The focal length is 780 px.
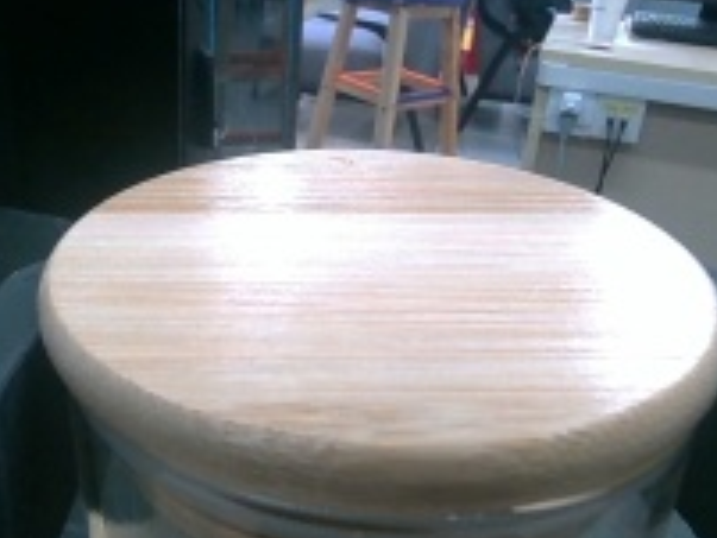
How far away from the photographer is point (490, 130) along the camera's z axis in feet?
11.271

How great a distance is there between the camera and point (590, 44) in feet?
4.957

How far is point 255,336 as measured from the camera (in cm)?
6.7

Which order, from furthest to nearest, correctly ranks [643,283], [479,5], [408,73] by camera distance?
[479,5]
[408,73]
[643,283]

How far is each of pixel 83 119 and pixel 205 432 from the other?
4.757 ft

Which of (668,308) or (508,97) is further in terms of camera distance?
(508,97)

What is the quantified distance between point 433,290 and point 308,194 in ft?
0.083

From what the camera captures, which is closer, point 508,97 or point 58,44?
point 58,44

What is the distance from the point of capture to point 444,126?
203.6 centimetres

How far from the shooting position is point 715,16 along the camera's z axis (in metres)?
1.744

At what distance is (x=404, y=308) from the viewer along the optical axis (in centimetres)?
7.3

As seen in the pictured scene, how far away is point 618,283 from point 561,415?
2.4 centimetres

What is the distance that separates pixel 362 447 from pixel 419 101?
6.282ft

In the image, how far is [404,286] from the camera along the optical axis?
0.249 feet

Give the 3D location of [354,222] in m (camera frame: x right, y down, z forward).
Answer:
(-0.001, -0.005, 0.088)

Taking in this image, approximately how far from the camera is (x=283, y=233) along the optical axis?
85 millimetres

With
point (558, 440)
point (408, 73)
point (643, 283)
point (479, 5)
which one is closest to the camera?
point (558, 440)

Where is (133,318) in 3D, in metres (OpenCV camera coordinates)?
(-0.020, 0.004, 0.068)

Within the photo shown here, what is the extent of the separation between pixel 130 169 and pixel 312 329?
1.419 metres

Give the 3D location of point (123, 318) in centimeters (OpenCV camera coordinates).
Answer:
(-2.1, 0.4, 6.8)

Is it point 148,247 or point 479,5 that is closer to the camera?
point 148,247

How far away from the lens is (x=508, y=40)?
321.1cm

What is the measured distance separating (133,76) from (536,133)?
74.7 cm
